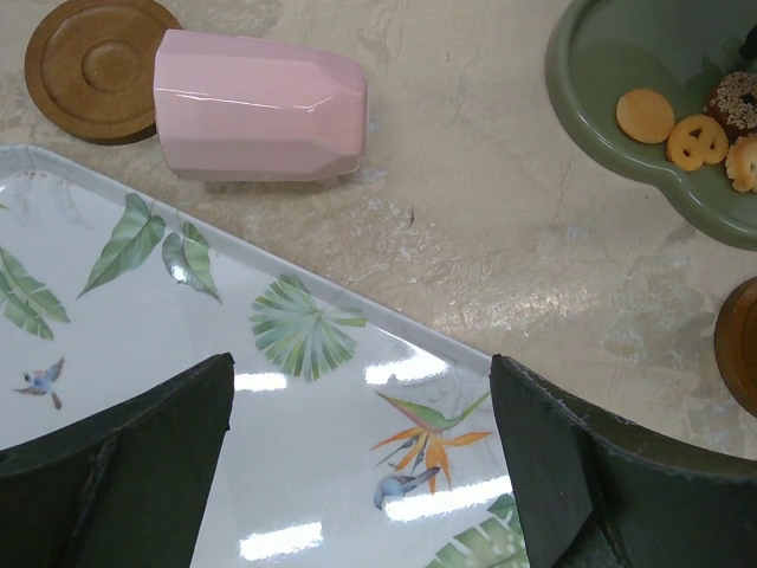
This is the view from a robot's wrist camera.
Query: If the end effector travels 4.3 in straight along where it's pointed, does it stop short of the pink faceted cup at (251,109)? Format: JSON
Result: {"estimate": true}
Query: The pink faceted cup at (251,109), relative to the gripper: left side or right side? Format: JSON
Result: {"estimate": "left"}
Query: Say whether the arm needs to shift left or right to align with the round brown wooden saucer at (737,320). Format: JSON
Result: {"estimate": "right"}
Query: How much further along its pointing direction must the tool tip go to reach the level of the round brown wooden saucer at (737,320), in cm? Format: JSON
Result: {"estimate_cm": 10.5}
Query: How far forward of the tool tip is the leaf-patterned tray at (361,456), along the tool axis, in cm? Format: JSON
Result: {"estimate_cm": 3.2}
